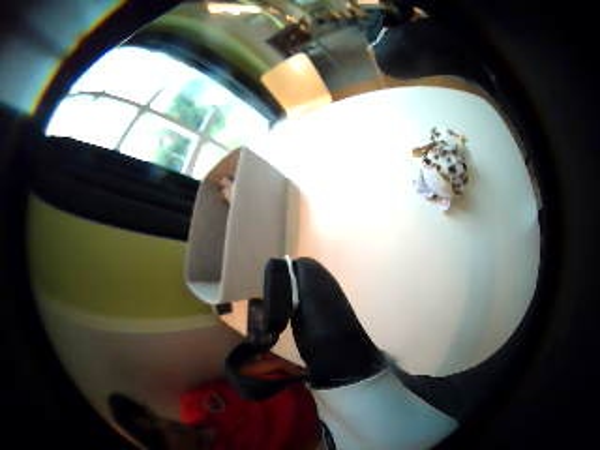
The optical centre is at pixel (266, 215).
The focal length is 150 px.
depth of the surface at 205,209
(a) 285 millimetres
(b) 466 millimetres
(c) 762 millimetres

(b) 466 millimetres

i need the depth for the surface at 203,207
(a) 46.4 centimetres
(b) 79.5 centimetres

(a) 46.4 centimetres

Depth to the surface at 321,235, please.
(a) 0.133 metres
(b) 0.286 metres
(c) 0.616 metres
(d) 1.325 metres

(b) 0.286 metres

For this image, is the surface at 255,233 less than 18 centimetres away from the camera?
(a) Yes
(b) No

(b) No

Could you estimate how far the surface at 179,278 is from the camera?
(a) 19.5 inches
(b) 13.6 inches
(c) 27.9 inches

(a) 19.5 inches

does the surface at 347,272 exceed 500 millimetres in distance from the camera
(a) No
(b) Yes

(a) No

